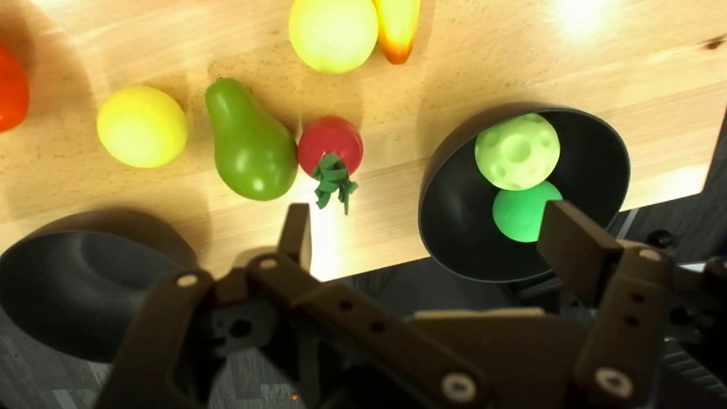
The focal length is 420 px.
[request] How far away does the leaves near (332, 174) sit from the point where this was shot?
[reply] About 29.2cm
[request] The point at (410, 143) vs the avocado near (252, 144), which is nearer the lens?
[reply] The avocado near (252, 144)
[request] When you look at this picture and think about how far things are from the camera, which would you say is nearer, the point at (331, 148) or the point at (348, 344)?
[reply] The point at (348, 344)
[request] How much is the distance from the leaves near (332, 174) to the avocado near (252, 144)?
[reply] About 6.3cm
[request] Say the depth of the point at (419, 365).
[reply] About 7.2cm
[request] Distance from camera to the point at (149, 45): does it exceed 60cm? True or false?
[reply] False
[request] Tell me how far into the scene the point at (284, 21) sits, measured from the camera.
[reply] About 30.5cm
